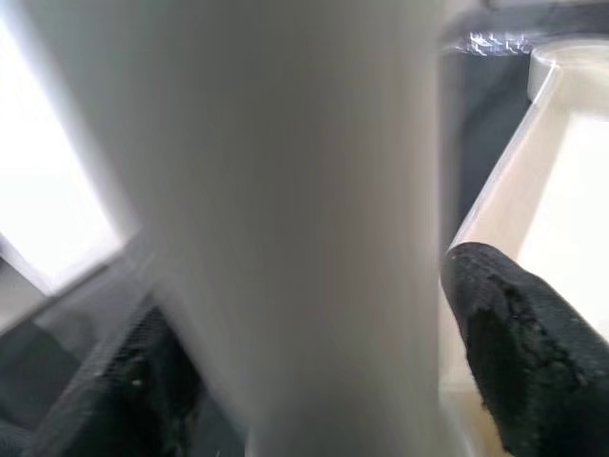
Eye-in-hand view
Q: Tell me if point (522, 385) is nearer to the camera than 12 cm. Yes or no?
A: yes
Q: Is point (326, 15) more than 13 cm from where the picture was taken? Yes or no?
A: no
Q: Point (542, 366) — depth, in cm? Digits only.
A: 6.2
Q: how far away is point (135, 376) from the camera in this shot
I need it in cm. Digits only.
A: 6.2
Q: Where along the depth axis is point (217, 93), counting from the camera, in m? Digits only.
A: 0.065
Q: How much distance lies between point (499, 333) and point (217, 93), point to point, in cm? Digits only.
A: 6.6
